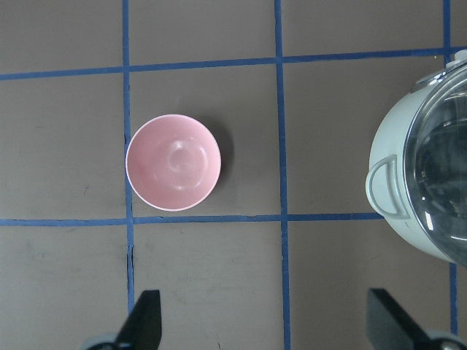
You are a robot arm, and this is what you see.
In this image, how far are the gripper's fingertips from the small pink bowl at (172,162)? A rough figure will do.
That's about 38 cm.

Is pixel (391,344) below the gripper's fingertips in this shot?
Yes.

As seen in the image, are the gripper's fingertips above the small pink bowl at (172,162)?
No.

